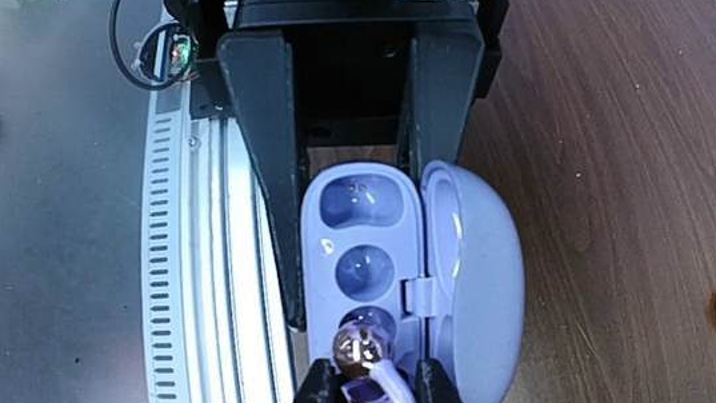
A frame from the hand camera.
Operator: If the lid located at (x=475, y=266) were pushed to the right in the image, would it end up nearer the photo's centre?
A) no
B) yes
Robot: A
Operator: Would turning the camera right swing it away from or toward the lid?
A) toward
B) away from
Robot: A
